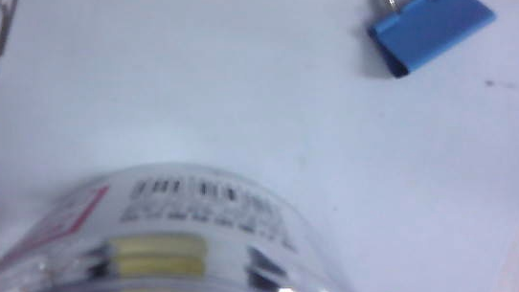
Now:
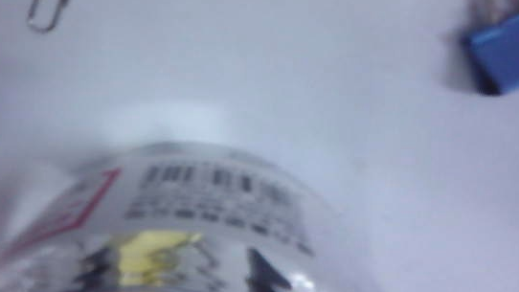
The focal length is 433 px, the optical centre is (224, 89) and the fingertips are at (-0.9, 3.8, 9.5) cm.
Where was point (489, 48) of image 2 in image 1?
[392, 34]
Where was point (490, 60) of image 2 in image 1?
[395, 45]
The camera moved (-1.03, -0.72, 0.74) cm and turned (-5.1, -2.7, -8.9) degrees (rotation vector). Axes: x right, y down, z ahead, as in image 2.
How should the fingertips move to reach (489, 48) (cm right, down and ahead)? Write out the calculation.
Match in image 1: (392, 34)
Lens distortion: small
Corrected for the turn = (392, 34) rotated by (5.1, 2.7, 8.9) degrees = (428, 22)
Shift in x = 428 - 489 = -61 px
Pixels from centre = 428 - 224 = 204 px
Depth = (focal length * move right - pixels from centre * move ahead) / shift = (433 * (-1.03) - 204 * 0.74) / (-61) = (-445.99 - 150.96) / (-61) = -596.95 / (-61) = 9.8 cm
Right of the camera = (x - centre x) * depth / focal length = (489 - 224) * 9.8 / 433 = 6.0 cm
Down from the camera = (y - centre y) * depth / focal length = (48 - 89) * 9.8 / 433 = -0.9 cm
From the fingertips = (right, down, depth) - fingertips = (6.0, -0.9, 9.8) - (-0.9, 3.8, 9.5) = (6.9, -4.7, 0.3) cm
Between the fingers? no
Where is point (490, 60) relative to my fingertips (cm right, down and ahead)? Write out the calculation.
Match in image 1: (395, 45)
Lens distortion: small
Corrected for the turn = (395, 45) rotated by (5.1, 2.7, 8.9) degrees = (429, 34)
Shift in x = 429 - 490 = -61 px
Pixels from centre = 429 - 224 = 205 px
Depth = (focal length * move right - pixels from centre * move ahead) / shift = (433 * (-1.03) - 205 * 0.74) / (-61) = (-445.99 - 151.7) / (-61) = -597.69 / (-61) = 9.8 cm
Right of the camera = (x - centre x) * depth / focal length = (490 - 224) * 9.8 / 433 = 6.0 cm
Down from the camera = (y - centre y) * depth / focal length = (60 - 89) * 9.8 / 433 = -0.7 cm
From the fingertips = (right, down, depth) - fingertips = (6.0, -0.7, 9.8) - (-0.9, 3.8, 9.5) = (6.9, -4.5, 0.3) cm
Between the fingers? no
